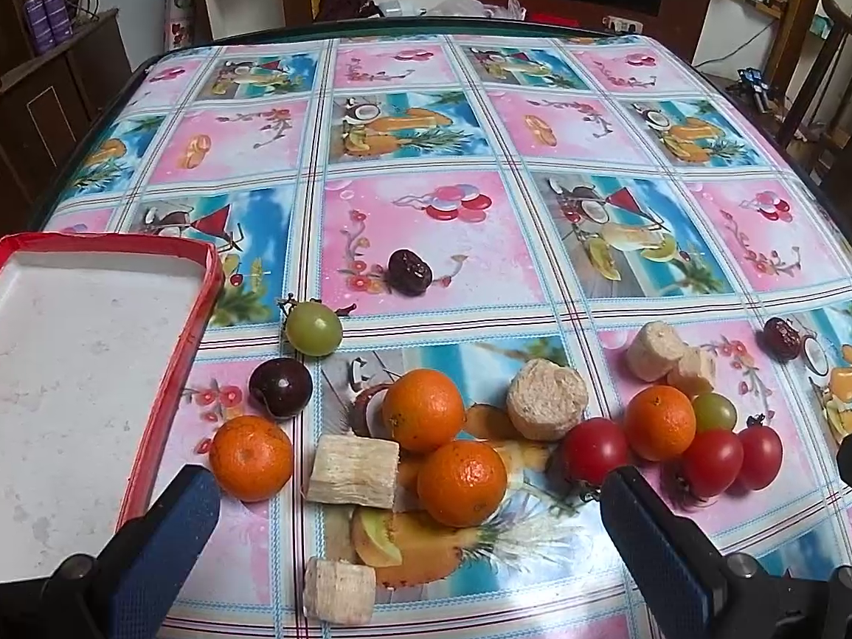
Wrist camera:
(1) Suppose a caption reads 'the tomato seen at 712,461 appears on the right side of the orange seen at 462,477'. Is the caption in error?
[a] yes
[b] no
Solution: [b] no
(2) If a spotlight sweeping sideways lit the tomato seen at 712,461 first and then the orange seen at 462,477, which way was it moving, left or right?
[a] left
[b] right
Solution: [a] left
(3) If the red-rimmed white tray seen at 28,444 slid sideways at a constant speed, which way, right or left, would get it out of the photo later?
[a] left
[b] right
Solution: [b] right
